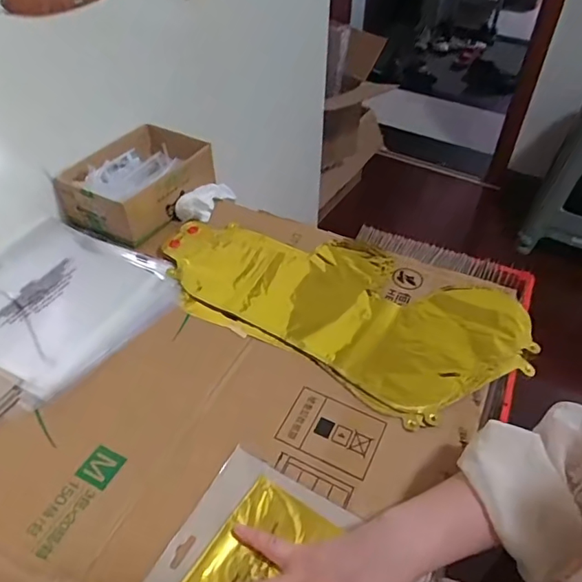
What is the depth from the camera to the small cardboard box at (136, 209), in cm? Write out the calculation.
Edges: (74, 225), (210, 143)
Physical span across the line of sight ≈ 22.5 cm
Span in the image = √((210 − 74)² + (225 − 143)²) = 159 px
Focal length ≈ 510 px
Distance = focal length × physical span ÷ span in the image = 510 × 22.5 ÷ 159 = 72.2 cm
